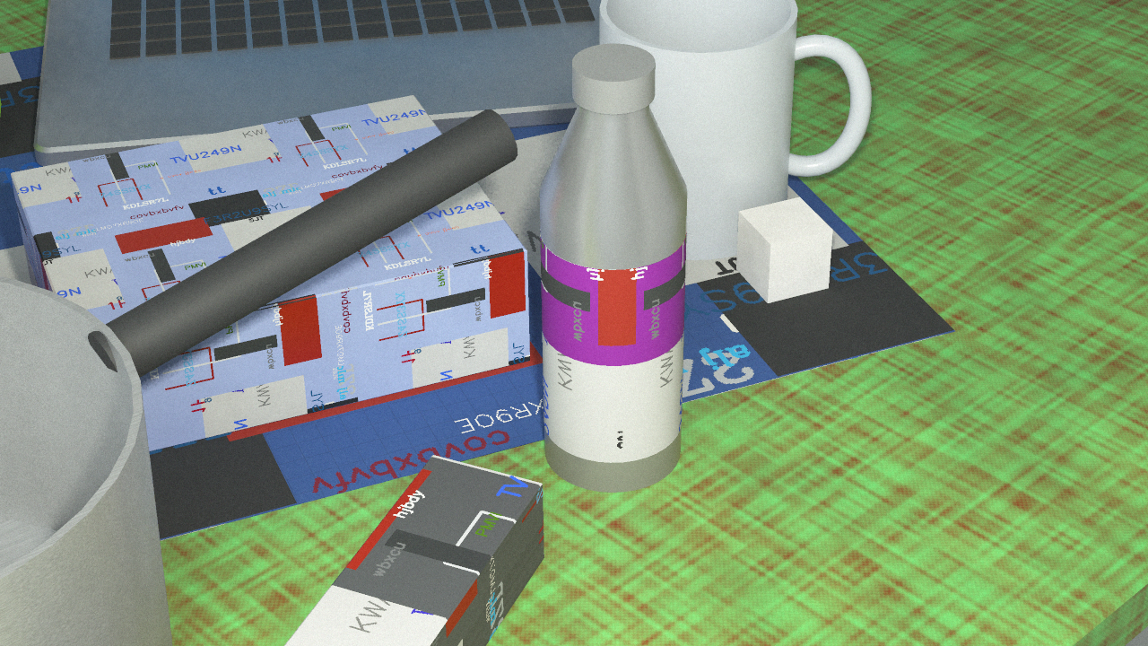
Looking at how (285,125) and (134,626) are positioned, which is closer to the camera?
(134,626)

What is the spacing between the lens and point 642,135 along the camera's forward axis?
751 millimetres

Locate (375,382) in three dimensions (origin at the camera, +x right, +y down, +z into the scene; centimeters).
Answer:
(-8.3, 2.5, 87.1)

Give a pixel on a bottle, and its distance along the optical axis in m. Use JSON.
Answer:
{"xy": [613, 282], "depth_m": 0.766}

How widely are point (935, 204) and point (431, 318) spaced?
27.8 centimetres

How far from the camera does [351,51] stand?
43.94 inches

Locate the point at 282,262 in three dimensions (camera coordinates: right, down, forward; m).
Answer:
(-0.103, -0.021, 0.738)

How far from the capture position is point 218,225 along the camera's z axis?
882mm

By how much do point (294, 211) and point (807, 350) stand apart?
0.23 m

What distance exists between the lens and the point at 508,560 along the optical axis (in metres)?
0.75

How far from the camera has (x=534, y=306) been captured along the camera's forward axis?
36.71 inches

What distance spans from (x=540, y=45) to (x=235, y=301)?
427mm

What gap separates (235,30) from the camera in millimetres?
1135

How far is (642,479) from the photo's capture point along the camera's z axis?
82.2 centimetres

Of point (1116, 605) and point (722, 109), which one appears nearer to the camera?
point (1116, 605)

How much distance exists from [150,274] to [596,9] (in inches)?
15.35

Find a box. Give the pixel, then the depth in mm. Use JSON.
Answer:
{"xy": [317, 331], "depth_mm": 846}

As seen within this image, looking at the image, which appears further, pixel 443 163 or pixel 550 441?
pixel 550 441

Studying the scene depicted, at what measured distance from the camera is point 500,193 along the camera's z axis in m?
1.01
